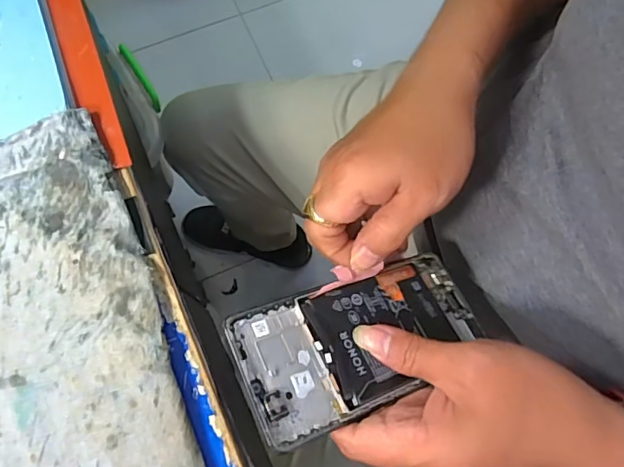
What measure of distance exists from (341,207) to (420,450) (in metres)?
0.129

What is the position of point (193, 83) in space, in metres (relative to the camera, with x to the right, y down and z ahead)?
(-0.327, -0.413, 1.321)

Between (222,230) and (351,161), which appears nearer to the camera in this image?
(351,161)

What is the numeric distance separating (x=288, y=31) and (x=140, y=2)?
41.1 centimetres

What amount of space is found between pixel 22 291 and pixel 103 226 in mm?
59

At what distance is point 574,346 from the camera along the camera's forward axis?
34.3 cm

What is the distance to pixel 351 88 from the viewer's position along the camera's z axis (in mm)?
567

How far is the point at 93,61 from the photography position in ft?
1.101

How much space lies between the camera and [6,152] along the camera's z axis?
0.966 feet

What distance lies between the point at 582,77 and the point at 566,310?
0.477 feet

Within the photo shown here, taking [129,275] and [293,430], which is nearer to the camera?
[293,430]

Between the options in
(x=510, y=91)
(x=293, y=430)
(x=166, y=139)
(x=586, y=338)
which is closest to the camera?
(x=293, y=430)

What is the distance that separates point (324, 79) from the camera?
0.583m

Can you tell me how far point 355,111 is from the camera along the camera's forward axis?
555mm

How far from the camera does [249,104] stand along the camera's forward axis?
59.7cm

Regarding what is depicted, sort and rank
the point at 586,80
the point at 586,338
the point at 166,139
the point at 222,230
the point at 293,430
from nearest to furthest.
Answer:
the point at 293,430 < the point at 586,80 < the point at 586,338 < the point at 166,139 < the point at 222,230

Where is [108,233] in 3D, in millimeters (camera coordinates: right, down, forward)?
(-123, 0, 293)

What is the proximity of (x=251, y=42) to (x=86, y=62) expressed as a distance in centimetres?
108.5

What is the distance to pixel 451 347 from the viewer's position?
27.4 centimetres

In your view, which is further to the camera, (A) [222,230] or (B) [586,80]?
(A) [222,230]

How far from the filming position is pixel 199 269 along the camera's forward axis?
1.091 meters

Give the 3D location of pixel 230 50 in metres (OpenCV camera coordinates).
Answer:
(-0.224, -0.505, 1.323)

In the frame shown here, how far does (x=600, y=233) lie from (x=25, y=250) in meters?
0.342
